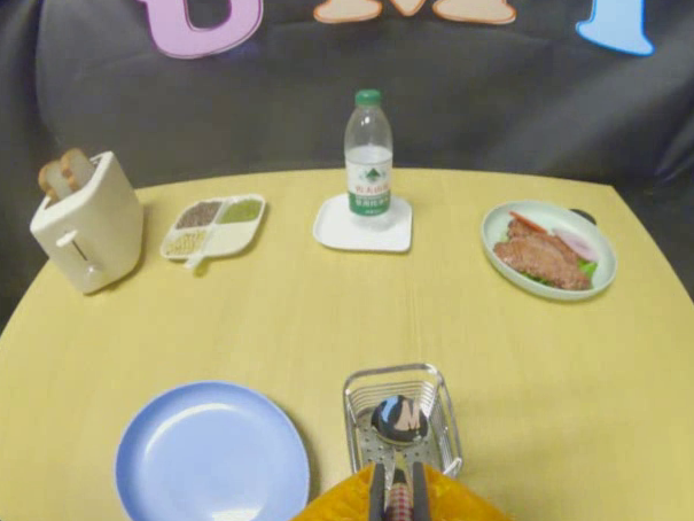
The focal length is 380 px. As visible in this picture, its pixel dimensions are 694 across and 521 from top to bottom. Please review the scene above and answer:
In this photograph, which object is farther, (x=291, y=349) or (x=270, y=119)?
(x=270, y=119)

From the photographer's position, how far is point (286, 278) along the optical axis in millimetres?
495

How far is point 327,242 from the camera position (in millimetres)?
531

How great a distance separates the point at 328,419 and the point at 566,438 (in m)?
0.24

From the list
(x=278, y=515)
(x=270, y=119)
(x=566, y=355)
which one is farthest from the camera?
(x=270, y=119)

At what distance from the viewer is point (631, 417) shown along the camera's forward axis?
0.28m

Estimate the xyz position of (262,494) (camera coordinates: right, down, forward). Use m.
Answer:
(-0.086, 0.231, 0.267)

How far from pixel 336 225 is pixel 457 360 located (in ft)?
0.96

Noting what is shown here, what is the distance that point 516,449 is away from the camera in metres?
0.28

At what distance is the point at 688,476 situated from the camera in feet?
0.65

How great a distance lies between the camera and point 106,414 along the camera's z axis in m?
0.34

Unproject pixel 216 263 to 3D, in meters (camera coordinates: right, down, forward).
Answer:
(-0.194, -0.001, 0.536)

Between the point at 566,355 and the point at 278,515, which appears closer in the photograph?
the point at 278,515

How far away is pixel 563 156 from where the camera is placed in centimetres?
64.7

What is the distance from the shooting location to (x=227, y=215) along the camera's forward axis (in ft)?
1.96

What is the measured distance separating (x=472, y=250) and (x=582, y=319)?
0.19 metres

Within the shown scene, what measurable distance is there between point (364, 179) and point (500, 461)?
40.4cm

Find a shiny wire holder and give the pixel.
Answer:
(404, 418)

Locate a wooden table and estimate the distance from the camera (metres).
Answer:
(602,399), 0.302 metres
